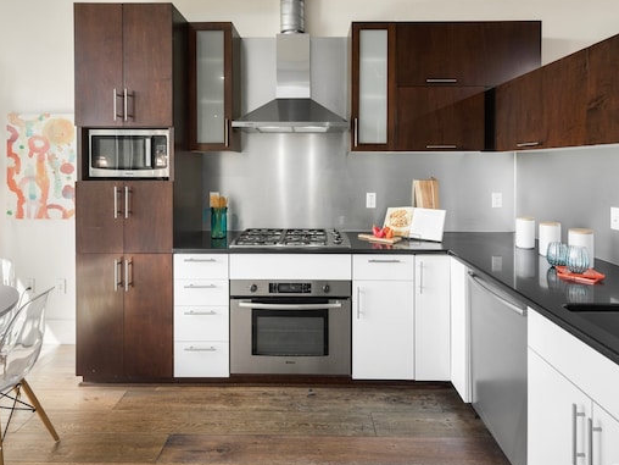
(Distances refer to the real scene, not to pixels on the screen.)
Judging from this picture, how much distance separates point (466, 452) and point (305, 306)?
3.86ft

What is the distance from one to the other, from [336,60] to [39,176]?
2.35m

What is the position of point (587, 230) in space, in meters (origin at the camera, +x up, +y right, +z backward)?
(0.01, 1.34, -2.59)

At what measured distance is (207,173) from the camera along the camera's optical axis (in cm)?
391

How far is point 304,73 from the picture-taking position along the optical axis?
145 inches

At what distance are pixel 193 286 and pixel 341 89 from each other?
5.58 feet

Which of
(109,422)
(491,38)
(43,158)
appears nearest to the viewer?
(109,422)

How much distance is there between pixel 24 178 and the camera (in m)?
4.02

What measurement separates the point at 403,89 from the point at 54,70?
257cm

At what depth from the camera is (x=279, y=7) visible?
12.7 ft

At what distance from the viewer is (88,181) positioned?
10.7ft

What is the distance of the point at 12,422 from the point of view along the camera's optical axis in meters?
2.83

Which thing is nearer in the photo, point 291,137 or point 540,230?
point 540,230

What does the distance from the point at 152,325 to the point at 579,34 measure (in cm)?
348

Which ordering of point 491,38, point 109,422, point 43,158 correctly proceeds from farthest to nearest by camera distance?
1. point 43,158
2. point 491,38
3. point 109,422

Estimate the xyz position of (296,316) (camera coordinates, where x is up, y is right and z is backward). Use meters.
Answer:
(-0.51, -0.08, -3.25)

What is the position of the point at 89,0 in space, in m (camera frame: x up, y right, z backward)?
(1.68, -1.60, -3.92)

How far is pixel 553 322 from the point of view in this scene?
174 cm

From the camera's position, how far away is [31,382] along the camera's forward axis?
3.38 meters

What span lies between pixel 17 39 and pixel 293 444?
3.50 meters

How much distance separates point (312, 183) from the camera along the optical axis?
3907 millimetres

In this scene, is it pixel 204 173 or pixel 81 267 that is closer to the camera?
pixel 81 267

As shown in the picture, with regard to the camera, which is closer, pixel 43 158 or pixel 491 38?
pixel 491 38
